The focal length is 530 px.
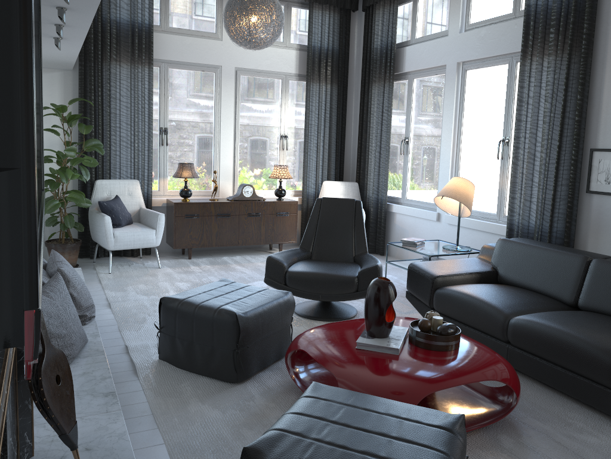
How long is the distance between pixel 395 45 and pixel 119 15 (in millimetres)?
2916

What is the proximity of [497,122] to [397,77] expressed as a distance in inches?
63.4

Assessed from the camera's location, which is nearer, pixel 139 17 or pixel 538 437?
pixel 538 437

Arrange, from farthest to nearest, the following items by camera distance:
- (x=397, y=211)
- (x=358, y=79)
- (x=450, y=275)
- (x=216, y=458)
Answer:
(x=358, y=79) > (x=397, y=211) > (x=450, y=275) > (x=216, y=458)

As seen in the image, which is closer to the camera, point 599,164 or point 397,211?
point 599,164

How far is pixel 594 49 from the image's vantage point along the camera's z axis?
12.6ft

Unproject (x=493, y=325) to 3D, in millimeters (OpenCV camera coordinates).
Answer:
(1072, 666, 3010)

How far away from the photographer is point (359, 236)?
4.13 metres

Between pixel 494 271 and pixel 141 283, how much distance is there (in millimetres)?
2866

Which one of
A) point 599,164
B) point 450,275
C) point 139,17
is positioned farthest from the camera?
point 139,17

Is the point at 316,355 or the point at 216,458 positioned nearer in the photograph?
the point at 216,458

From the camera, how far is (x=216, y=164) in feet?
19.8

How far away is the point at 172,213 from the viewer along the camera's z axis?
17.9 ft

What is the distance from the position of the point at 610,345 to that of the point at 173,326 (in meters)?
2.17

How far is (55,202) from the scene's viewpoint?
15.2 feet

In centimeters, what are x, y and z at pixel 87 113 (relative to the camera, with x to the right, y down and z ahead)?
(-218, -94, 529)

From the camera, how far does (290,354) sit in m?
2.77

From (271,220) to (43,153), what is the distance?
4456 mm

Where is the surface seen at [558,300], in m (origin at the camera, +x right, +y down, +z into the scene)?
(1.57, 0.57, 3.28)

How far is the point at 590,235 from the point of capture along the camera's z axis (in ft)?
12.8

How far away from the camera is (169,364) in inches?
113

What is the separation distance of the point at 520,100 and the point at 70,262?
420cm

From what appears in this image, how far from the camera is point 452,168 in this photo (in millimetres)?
5247
